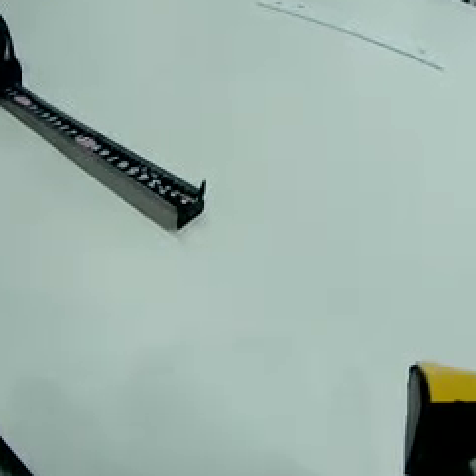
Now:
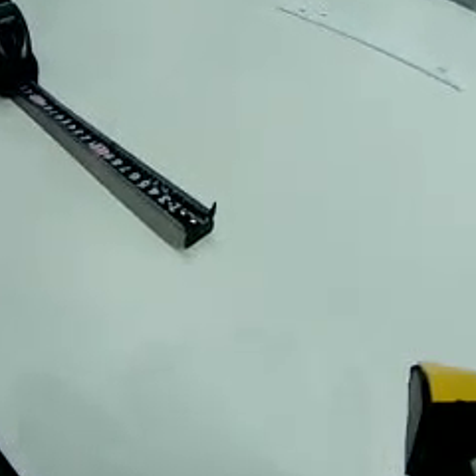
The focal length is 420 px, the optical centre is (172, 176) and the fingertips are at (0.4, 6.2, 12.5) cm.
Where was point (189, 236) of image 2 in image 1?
[181, 217]
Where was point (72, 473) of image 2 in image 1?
[74, 473]
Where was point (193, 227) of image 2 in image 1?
[184, 207]
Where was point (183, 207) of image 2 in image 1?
[173, 189]
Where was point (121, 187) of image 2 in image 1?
[111, 176]
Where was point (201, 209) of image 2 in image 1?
[191, 189]
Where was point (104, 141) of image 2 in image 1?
[90, 134]
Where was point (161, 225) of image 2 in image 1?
[153, 209]
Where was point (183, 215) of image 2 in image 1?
[173, 197]
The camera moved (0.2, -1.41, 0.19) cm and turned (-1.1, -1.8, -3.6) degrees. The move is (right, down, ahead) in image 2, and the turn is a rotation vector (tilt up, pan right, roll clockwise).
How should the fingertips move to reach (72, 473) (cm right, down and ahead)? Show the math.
Same point in image 1: (74, 473)
Lens distortion: too large to triangulate
Estimated depth ≈ 14.9 cm
Right of the camera ≈ -4.5 cm
Down from the camera ≈ 13.2 cm
From the fingertips = (right, down, depth) - fingertips = (-4.5, 13.2, 14.9) - (0.4, 6.2, 12.5) = (-4.9, 7.0, 2.4) cm
If I closed now, would that point be between the fingertips? no
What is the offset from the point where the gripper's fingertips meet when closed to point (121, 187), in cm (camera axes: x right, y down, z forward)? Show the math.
Same point in image 1: (111, 176)
Lens distortion: small
Corrected for the turn = (111, 176) rotated by (1.1, 1.8, 3.6) degrees = (125, 165)
Disparity in y = 165 - 187 = -22 px
Pixels from centre = 165 - 176 = -11 px
Depth = (focal length × move down - pixels from centre × move ahead) / disparity = (420 × (-1.41) - (-11) × 0.19) / (-22) = (-592.2 - (-2.09)) / (-22) = -590.11 / (-22) = 26.8 cm
Right of the camera = (x - centre x) × depth / focal length = (121 - 172) × 26.8 / 420 = -3.3 cm
Down from the camera = (y - centre y) × depth / focal length = (187 - 176) × 26.8 / 420 = 0.7 cm
From the fingertips = (right, down, depth) - fingertips = (-3.3, 0.7, 26.8) - (0.4, 6.2, 12.5) = (-3.7, -5.5, 14.3) cm
If I closed now, would that point be between the fingertips? no
